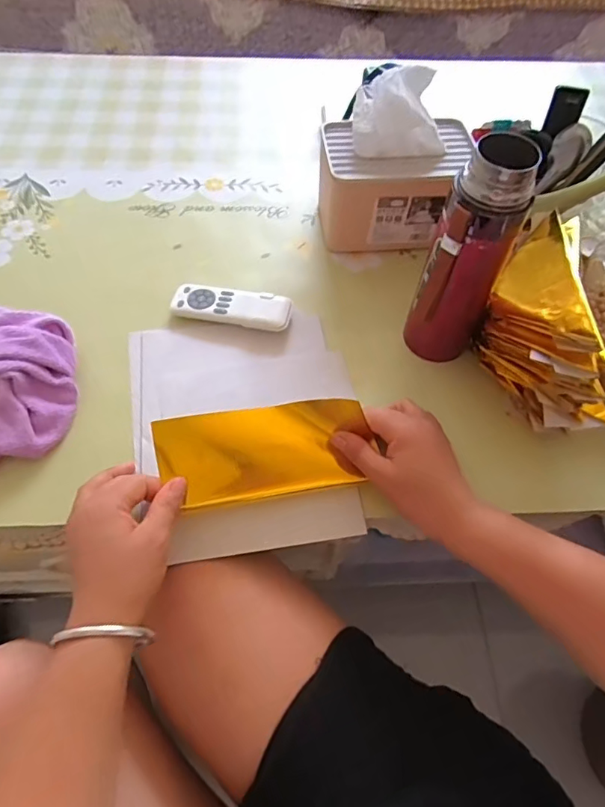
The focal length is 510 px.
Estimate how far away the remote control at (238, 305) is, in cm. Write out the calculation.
Edge pixels: (172, 297), (291, 317)
Physical size parallel to the image plane ≈ 12.9 cm
Size in the image = sqrt((291 - 172)^2 + (317 - 297)^2) = 121 px
Depth = focal length * physical size / size in the image = 510 * 12.9 / 121 = 54.4 cm
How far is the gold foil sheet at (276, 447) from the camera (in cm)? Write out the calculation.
Edge pixels: (157, 467), (374, 437)
Physical size parallel to the image plane ≈ 18.8 cm
Size in the image = sqrt((374 - 157)^2 + (467 - 437)^2) = 219 px
Depth = focal length * physical size / size in the image = 510 * 18.8 / 219 = 43.8 cm
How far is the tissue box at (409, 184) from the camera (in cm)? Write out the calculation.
Edge pixels: (396, 66), (395, 251)
Physical size parallel to the image plane ≈ 20.6 cm
Size in the image = sqrt((396 - 395)^2 + (251 - 66)^2) = 185 px
Depth = focal length * physical size / size in the image = 510 * 20.6 / 185 = 56.8 cm
